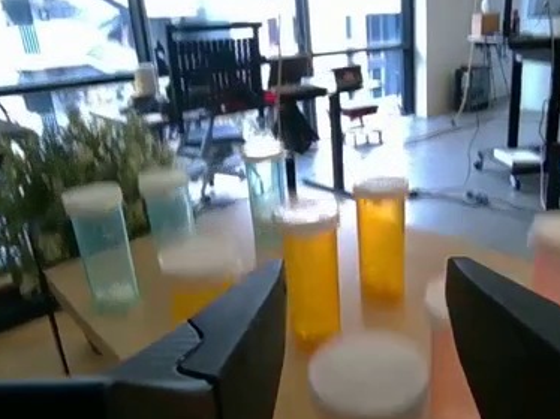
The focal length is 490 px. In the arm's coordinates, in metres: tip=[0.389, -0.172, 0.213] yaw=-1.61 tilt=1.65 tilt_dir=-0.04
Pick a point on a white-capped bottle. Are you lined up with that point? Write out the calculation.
White-capped bottle: at (367, 379)
Where the gripper would land if it went straight down: (378, 343)
Gap right in the image ≈ -0.004 m
Gap up in the image ≈ -0.011 m
Image right, in the arm's axes = (cos(yaw), sin(yaw)) = (cos(-1.61), sin(-1.61)) = (-0.039, -0.999)
Image up, in the arm's axes = (-sin(yaw), cos(yaw)) = (0.999, -0.039)
Move = gap right × image right + gap up × image up = -0.004 × (-0.039, -0.999) + (-0.011) × (0.999, -0.039) = (-0.011, 0.004) m
New position = tip + move = (0.389, -0.172) + (-0.011, 0.004) = (0.378, -0.168) m
Length of the move = √((-0.011)² + 0.004²) = 0.012 m
Lined up (within 0.02 m)? 0.012 < 0.02, so yes
